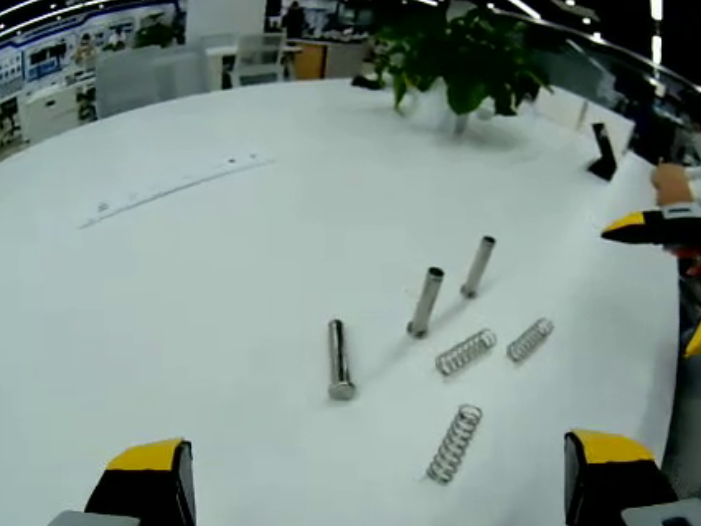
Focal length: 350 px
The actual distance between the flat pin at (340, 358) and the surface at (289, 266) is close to 4.6in.
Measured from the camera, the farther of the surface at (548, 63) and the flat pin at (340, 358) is the surface at (548, 63).
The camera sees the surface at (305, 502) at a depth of 6.1in.
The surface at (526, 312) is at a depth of 11.4in.
